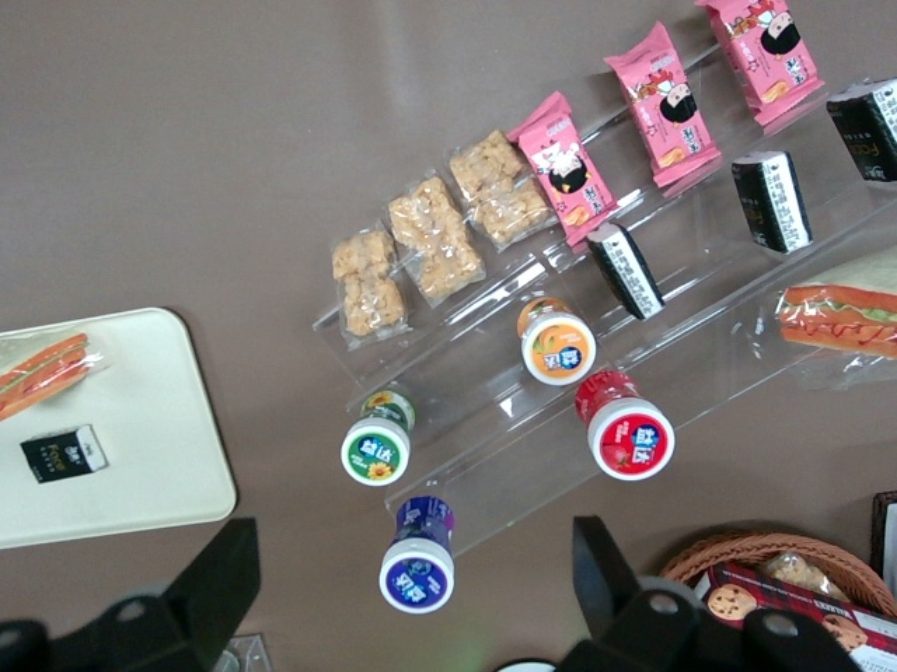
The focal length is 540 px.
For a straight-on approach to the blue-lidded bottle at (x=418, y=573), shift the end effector 2 centimetres left and 15 centimetres down.
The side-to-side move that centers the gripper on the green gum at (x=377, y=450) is 5 centimetres left.
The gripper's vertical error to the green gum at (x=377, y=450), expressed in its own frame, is 7 centimetres down.
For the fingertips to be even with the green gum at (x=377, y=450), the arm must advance 27 centimetres.
